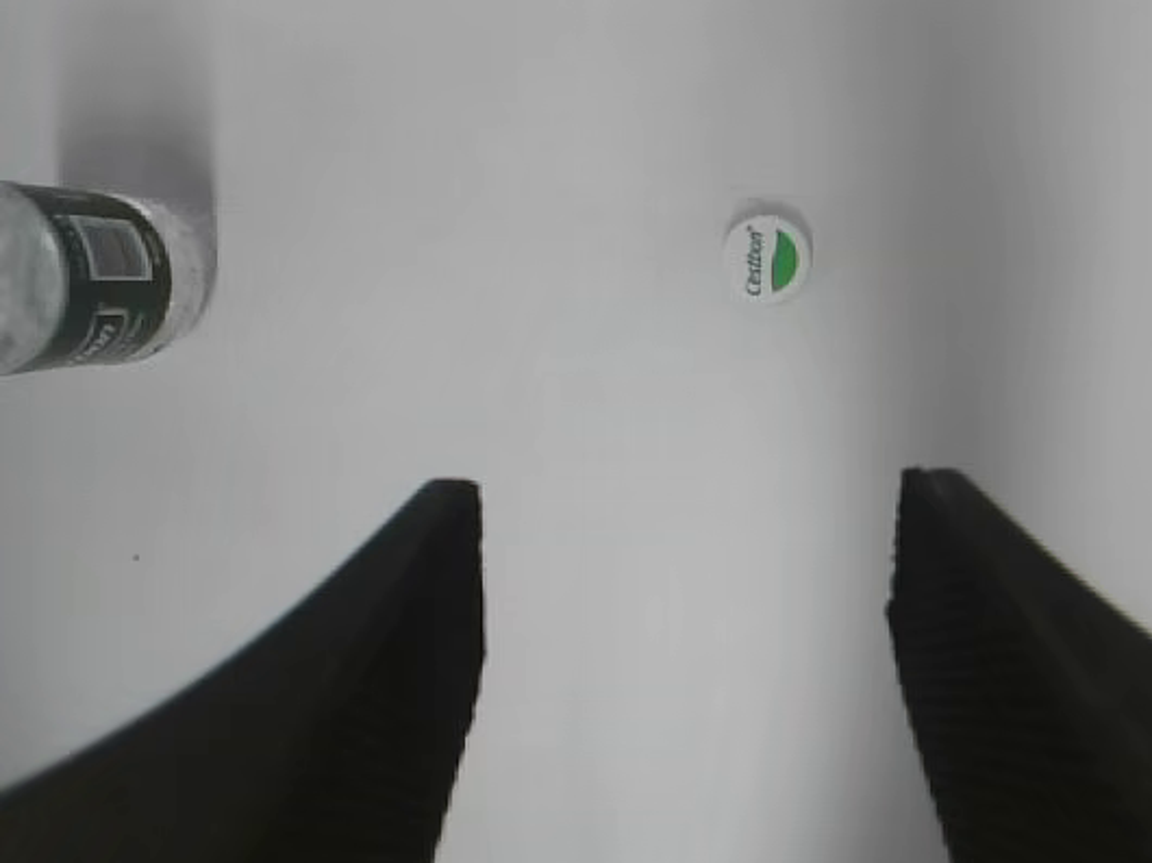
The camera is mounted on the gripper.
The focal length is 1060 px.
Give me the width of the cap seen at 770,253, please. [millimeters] ~30 millimeters.
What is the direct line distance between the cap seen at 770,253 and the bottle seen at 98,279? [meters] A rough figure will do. ~0.21 meters.
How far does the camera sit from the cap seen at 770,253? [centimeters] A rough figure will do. ~37 centimeters.
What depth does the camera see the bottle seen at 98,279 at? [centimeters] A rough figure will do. ~33 centimeters.
